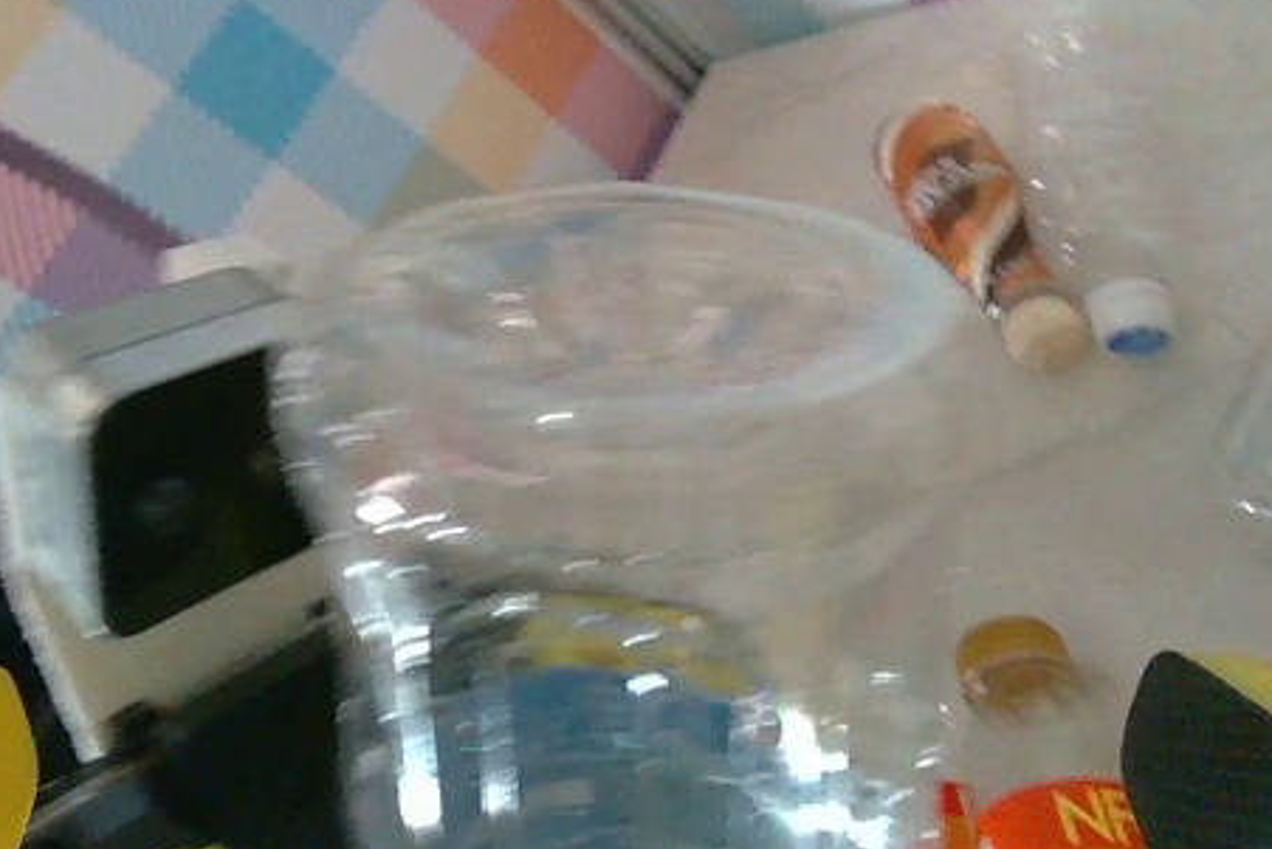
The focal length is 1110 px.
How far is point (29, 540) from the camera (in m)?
0.156
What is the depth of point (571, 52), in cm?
95.1
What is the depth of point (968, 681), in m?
0.406
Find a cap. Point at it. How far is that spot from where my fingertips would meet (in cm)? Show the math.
Where the fingertips would meet: at (577, 718), depth: about 9.3 cm
Cap: at (1132, 308), depth: about 45.6 cm
Forward = object depth - fingertip depth = 45.6 - 9.3 = 36.3 cm
Right of the fingertips: about 23.6 cm
Down from the fingertips: about -3.1 cm
Distance = sqrt(forward^2 + right^2 + down^2) = sqrt(36.3^2 + 23.6^2 + (-3.1)^2) = 43.4 cm
